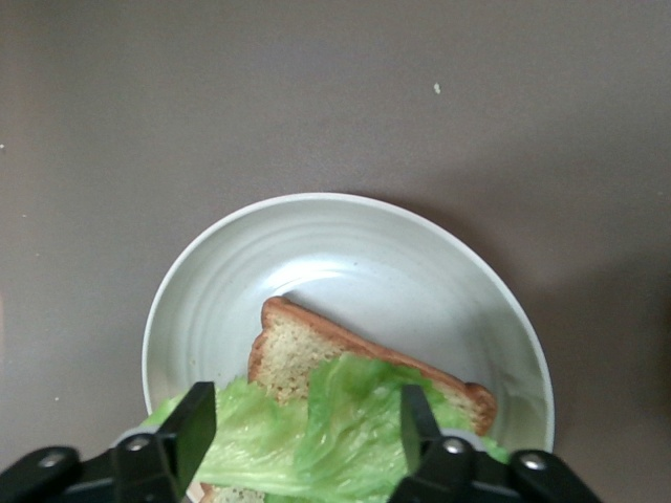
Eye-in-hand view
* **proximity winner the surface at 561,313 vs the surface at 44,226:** The surface at 561,313.
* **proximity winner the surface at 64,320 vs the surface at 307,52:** The surface at 307,52.
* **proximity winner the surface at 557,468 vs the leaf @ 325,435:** The surface at 557,468.
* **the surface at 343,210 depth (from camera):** 181 mm.
